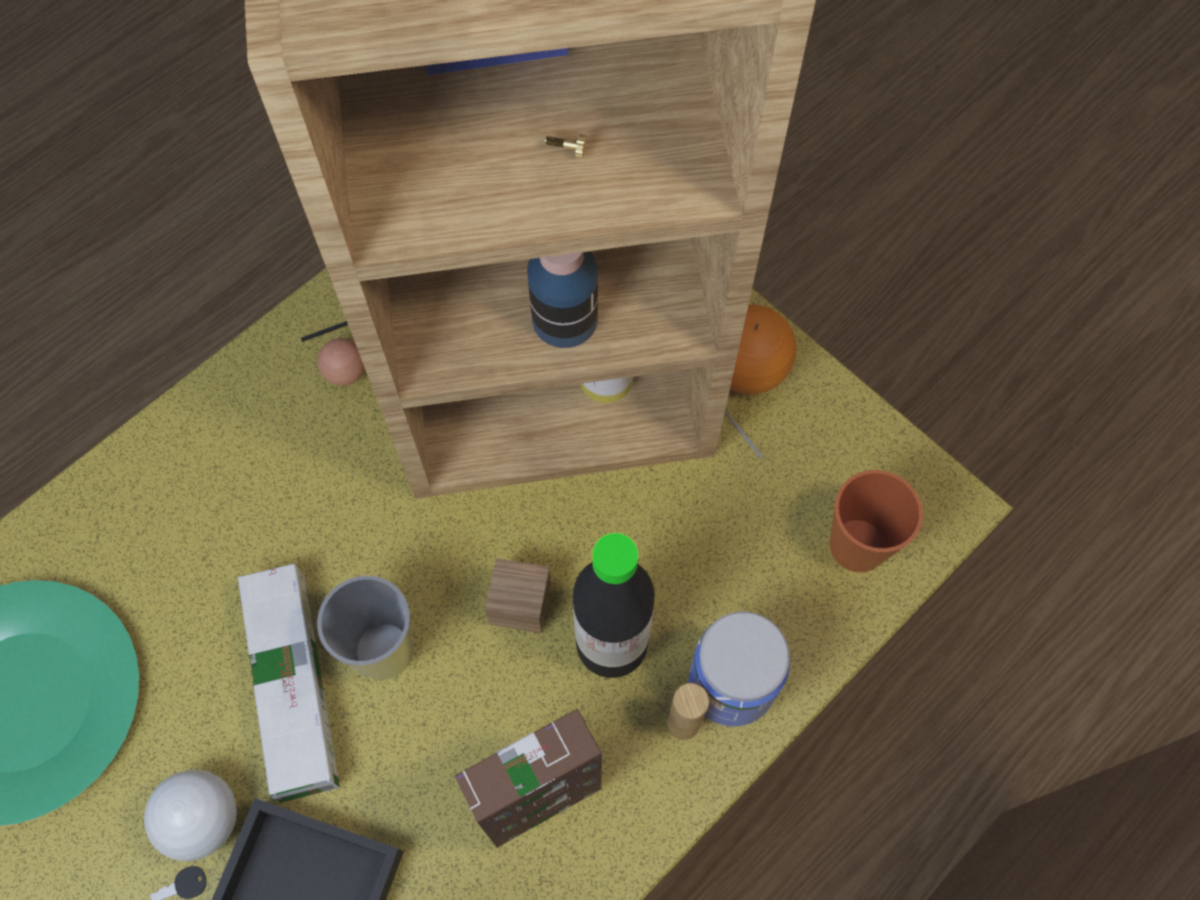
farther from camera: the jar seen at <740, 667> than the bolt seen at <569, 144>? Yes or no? yes
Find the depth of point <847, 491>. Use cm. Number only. 100.1
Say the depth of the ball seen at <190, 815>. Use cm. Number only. 90.6
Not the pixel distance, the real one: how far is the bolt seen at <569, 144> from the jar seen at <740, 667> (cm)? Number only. 40.2
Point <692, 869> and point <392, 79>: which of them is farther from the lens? point <692, 869>
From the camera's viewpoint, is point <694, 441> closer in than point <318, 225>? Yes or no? no
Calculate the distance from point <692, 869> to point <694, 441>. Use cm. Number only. 79.2
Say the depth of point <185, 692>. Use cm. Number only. 100.8
